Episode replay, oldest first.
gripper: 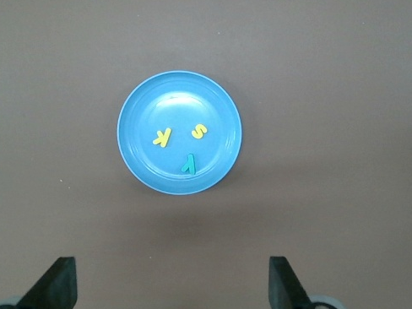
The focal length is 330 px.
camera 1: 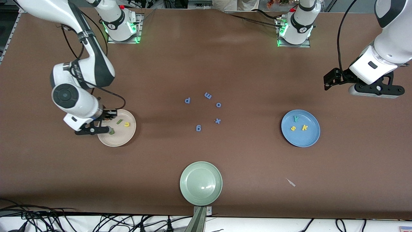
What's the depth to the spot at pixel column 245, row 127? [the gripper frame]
The spot at pixel column 245, row 127 is at a depth of 21.3 inches.

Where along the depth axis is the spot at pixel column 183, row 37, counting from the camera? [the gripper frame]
The photo places the spot at pixel column 183, row 37 at a depth of 20.4 inches.

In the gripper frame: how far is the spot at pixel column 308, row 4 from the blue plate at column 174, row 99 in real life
Measured in 3D, the distance from the blue plate at column 174, row 99 to the spot at pixel column 308, row 4 is 10.3 inches.

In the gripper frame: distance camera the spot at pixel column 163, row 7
In camera coordinates, the spot at pixel column 163, row 7 has a depth of 20.1 inches.

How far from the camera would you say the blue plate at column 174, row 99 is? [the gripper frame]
Relative to the camera, the blue plate at column 174, row 99 sits at a depth of 20.6 inches.

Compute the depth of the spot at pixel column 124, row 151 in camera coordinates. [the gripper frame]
The camera is separated from the spot at pixel column 124, row 151 by 20.4 inches.

